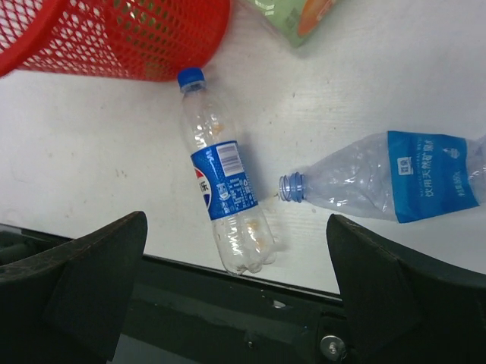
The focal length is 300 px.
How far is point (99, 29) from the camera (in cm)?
21.3
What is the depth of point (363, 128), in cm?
30.9
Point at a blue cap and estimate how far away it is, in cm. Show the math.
Location: (191, 75)
Opposite edges: (178, 79), (202, 72)
Size in the image = √((202 - 178)² + (79 - 72)²) = 25 px
True size ≈ 2.9 cm
Distance = focal length × true size / size in the image = 300 × 2.9 / 25 = 34.8 cm
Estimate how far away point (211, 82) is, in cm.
36.9
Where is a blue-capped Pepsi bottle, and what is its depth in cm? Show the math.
Location: (244, 238)
Opposite edges: (187, 69), (255, 272)
Size in the image = √((255 - 187)² + (272 - 69)²) = 214 px
True size ≈ 23.9 cm
Distance = focal length × true size / size in the image = 300 × 23.9 / 214 = 33.5 cm
